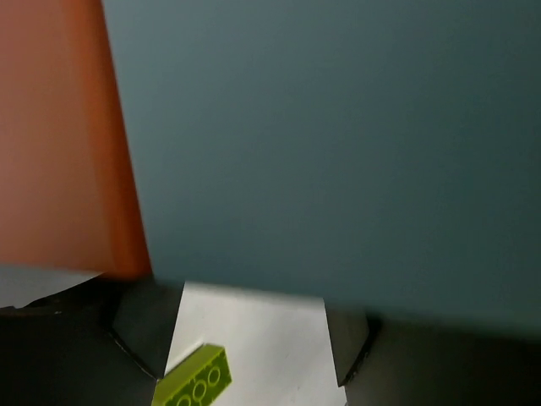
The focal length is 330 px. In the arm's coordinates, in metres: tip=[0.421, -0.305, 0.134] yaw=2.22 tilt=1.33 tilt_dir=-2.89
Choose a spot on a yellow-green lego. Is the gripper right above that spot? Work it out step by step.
Yellow-green lego: pixel (193, 381)
Where the gripper would land: (106, 253)
Offset right in the picture ≈ 0.066 m
Offset up in the picture ≈ -0.087 m
Picture right, in the arm's axes = (cos(yaw), sin(yaw)) = (cos(2.22), sin(2.22)) = (-0.605, 0.797)
Picture up, in the arm's axes = (-sin(yaw), cos(yaw)) = (-0.797, -0.605)
Move = offset right × picture right + offset up × picture up = 0.066 × (-0.605, 0.797) + (-0.087) × (-0.797, -0.605) = (0.029, 0.105) m
Goal = tip + move = (0.421, -0.305) + (0.029, 0.105) = (0.450, -0.200) m
Length of the move = √(0.029² + 0.105²) = 0.109 m
Lined up (within 0.02 m)? 0.109 ≥ 0.02, so no
